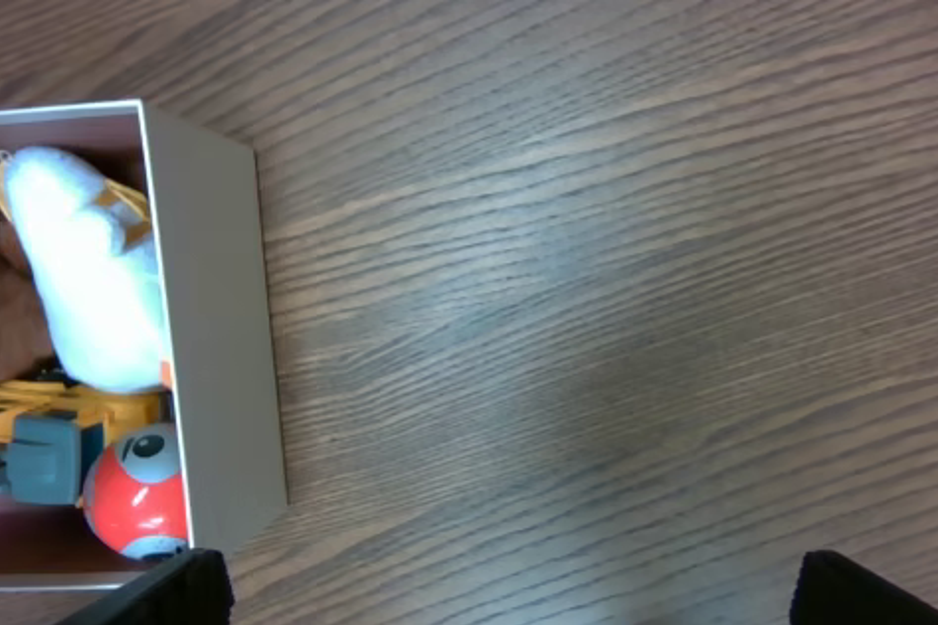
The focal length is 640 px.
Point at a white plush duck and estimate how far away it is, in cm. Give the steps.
Pixel: (78, 216)
Edges: (50, 149), (145, 388)
Size in pixels = √((145 − 50)² + (388 − 149)²) = 257 px
Actual size ≈ 11.4 cm
Distance = focal length × actual size / size in pixels = 640 × 11.4 / 257 = 28.4 cm
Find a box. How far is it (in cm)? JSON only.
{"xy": [20, 550], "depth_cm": 30.3}
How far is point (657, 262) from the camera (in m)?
0.319
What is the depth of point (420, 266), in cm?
33.0
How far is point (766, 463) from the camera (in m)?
0.325
